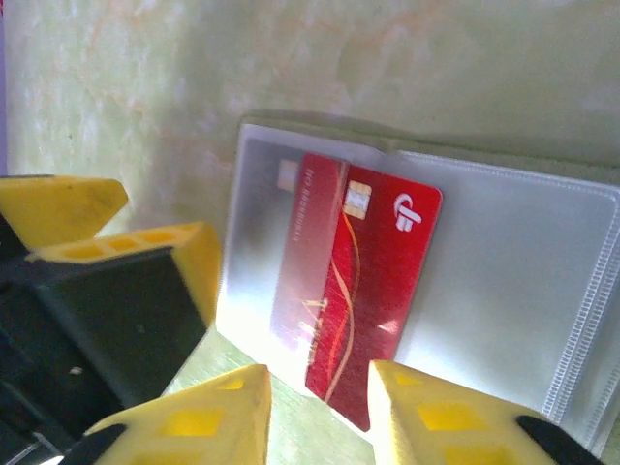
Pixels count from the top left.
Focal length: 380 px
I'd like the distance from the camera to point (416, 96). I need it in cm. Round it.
12 cm
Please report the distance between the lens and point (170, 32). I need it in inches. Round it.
8 in
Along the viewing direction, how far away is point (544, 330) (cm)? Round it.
10 cm
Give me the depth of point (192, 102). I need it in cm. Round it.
20 cm
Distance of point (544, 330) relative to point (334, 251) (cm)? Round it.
7 cm
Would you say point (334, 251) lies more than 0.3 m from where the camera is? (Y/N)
N
